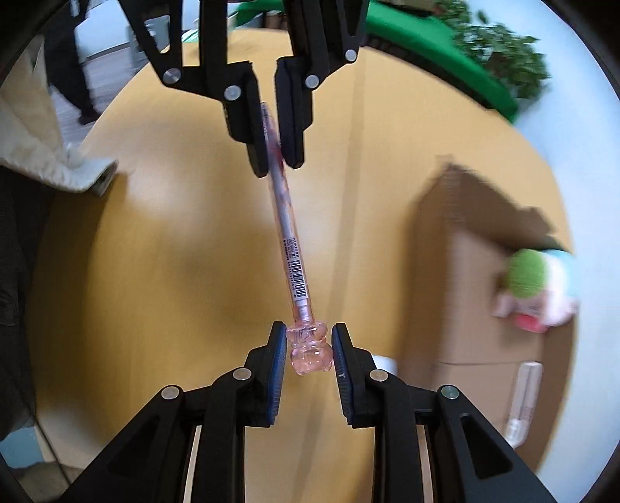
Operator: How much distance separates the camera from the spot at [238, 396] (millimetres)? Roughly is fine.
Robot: About 70 millimeters.
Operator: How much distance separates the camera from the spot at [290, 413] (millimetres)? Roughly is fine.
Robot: About 163 millimeters.
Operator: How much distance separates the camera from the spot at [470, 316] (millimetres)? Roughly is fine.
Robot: About 206 millimeters.
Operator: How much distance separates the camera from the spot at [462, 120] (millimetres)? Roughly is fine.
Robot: About 302 millimeters.
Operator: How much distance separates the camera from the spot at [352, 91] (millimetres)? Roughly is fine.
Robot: About 257 millimeters.
